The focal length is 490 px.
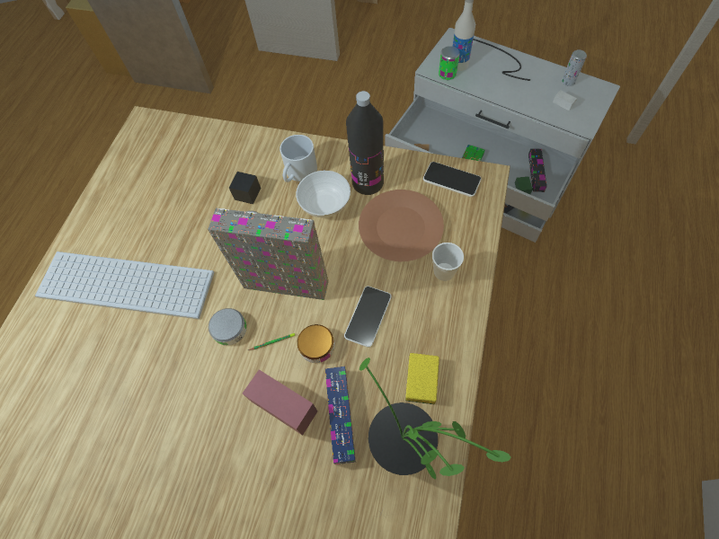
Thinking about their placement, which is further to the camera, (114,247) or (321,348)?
(114,247)

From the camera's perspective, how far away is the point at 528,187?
1961mm

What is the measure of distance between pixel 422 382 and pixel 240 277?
490 mm

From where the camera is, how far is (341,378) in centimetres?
108.5

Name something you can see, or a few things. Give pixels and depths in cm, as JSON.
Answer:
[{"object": "box", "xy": [340, 416], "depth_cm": 104.9}, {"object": "cup", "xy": [447, 260], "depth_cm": 122.6}, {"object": "mug", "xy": [296, 152], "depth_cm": 140.0}, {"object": "cube", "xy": [244, 188], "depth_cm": 131.1}]

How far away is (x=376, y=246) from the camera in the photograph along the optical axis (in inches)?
49.59

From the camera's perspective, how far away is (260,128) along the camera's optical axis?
1479 mm

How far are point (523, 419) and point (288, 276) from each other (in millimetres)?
1255

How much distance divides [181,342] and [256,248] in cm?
34.3

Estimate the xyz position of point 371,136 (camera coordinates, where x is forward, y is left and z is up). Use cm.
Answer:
(115.0, -2.8, 30.9)

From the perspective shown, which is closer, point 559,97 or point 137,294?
point 137,294

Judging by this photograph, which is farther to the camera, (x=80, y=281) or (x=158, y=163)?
(x=158, y=163)

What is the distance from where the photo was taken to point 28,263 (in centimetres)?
234.6

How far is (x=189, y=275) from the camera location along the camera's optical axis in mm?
1245

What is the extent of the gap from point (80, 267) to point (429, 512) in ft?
3.380

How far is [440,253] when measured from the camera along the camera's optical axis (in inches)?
47.37

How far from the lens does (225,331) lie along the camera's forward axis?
115.1 cm

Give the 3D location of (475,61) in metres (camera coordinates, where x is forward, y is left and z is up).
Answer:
(2.053, -0.484, 0.866)
